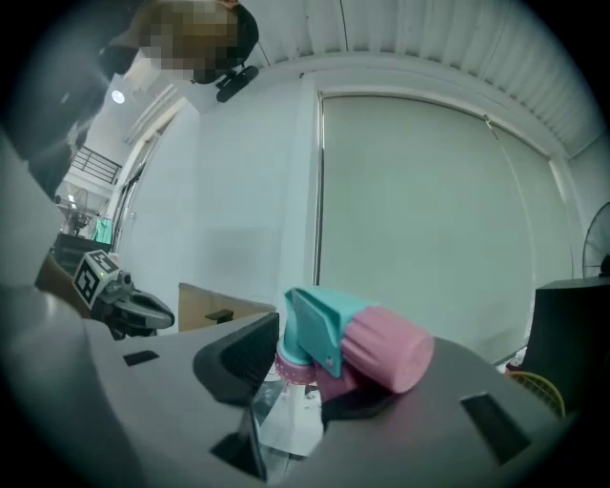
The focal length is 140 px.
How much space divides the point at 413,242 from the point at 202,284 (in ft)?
3.52

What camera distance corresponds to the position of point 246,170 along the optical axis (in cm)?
70.6

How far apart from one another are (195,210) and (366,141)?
1138 millimetres

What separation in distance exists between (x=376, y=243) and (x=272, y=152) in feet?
2.34

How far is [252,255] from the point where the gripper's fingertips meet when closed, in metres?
0.54

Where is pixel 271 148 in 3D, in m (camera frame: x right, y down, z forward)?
(-0.183, -0.503, 0.700)

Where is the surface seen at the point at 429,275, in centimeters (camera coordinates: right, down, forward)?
(60.5, 17.2, 56.7)

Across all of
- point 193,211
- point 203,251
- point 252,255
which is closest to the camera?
point 252,255

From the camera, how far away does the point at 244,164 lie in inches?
28.36

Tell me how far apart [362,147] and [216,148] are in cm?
98.8

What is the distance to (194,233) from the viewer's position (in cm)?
71.4

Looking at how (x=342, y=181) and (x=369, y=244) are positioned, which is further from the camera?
(x=342, y=181)

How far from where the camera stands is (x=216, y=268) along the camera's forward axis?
628 millimetres

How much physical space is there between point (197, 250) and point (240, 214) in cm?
32.7

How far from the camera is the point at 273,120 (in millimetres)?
756

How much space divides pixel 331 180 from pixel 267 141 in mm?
430

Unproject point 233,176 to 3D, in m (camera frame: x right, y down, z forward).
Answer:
(-0.399, -0.355, 0.721)

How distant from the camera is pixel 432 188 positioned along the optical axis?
631 mm

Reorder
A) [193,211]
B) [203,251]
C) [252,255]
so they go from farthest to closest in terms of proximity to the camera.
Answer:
[193,211] > [203,251] > [252,255]

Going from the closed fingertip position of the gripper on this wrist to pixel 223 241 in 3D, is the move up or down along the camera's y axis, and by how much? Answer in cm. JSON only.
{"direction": "up", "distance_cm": 4.8}

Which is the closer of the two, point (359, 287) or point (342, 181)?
point (359, 287)

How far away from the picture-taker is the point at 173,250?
74.5cm

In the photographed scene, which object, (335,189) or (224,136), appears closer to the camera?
(335,189)

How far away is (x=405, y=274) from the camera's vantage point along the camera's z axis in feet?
1.96

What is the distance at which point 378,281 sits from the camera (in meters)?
0.62

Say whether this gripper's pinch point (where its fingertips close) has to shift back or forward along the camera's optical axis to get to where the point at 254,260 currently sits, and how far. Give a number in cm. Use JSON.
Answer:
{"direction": "forward", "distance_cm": 48.1}

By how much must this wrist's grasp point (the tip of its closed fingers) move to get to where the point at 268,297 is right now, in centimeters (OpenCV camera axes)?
(-13.7, 17.3, 43.4)
